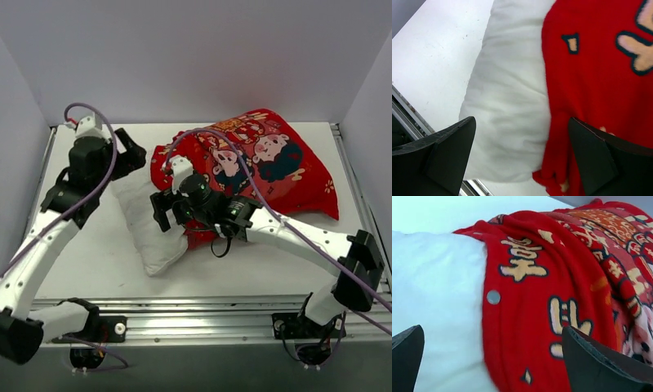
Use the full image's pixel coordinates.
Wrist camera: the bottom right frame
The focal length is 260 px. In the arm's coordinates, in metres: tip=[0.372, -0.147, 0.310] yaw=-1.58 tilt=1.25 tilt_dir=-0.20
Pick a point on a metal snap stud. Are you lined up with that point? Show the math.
Metal snap stud: at (494, 297)
Where the gripper would land if lowered vertically: (406, 364)
Offset right in the picture ≈ 0.048 m
Offset up in the picture ≈ 0.057 m
Picture right, in the arm's axes = (cos(yaw), sin(yaw)) = (cos(-1.58), sin(-1.58)) = (-0.009, -1.000)
Picture up, in the arm's axes = (-sin(yaw), cos(yaw)) = (1.000, -0.009)
Move = offset right × picture right + offset up × picture up = 0.048 × (-0.009, -1.000) + 0.057 × (1.000, -0.009) = (0.057, -0.049) m
Goal = tip + move = (0.372, -0.147) + (0.057, -0.049) = (0.429, -0.196) m
Length of the move = √(0.057² + (-0.049)²) = 0.075 m
Lined up (within 0.02 m)? 0.075 ≥ 0.02, so no
